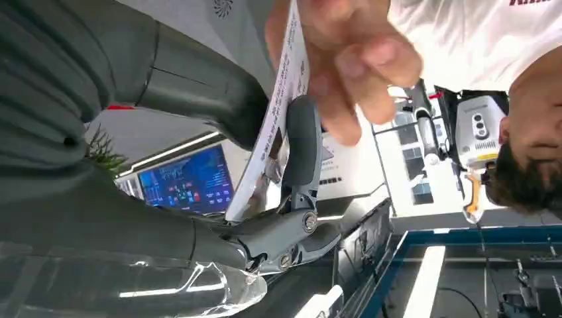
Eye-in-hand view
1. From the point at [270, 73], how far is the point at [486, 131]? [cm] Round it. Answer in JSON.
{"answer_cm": 126}
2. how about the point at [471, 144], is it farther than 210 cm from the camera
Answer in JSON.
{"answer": false}
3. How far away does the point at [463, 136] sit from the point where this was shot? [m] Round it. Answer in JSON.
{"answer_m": 1.59}
